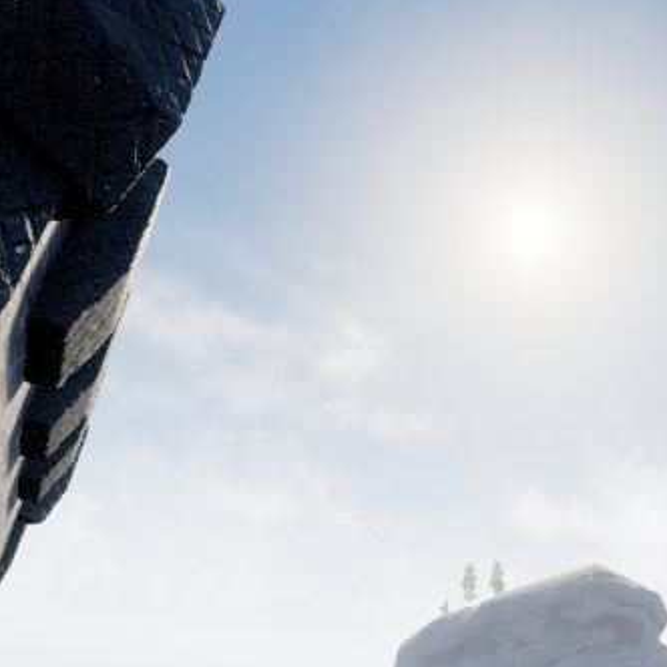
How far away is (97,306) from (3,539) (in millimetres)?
6796

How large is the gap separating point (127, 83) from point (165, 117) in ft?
0.99

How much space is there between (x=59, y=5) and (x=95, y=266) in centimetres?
247

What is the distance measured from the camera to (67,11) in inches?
125

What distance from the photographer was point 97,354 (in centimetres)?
768

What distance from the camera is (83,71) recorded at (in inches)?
131

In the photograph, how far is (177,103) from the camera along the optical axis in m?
3.85

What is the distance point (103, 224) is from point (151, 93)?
205 centimetres

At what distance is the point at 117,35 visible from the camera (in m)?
3.41

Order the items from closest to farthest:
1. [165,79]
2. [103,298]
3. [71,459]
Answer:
1. [165,79]
2. [103,298]
3. [71,459]

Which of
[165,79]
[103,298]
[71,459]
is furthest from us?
[71,459]

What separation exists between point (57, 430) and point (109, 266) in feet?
10.1

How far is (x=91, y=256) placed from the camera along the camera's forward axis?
5.34 m

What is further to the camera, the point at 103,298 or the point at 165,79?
the point at 103,298

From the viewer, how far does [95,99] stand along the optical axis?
3.42 meters

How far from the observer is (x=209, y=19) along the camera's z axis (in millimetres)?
4195

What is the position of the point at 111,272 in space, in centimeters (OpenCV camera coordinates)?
(-171, -53, 535)

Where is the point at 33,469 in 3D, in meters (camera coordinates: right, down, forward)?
(-3.88, 1.70, 9.37)

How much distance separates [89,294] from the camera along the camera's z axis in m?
5.22

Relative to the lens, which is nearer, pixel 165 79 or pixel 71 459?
pixel 165 79

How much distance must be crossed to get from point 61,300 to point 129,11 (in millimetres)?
2372

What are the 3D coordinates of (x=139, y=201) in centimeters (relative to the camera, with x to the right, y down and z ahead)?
(-161, -117, 568)
